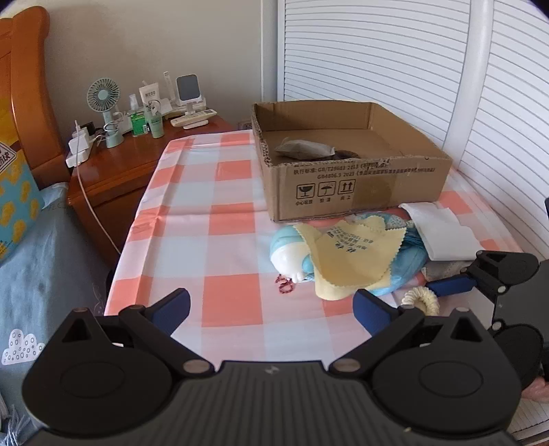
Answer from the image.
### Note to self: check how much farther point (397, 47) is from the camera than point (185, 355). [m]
0.388 metres

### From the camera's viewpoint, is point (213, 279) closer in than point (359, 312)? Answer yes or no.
no

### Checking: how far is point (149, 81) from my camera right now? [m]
0.722 metres

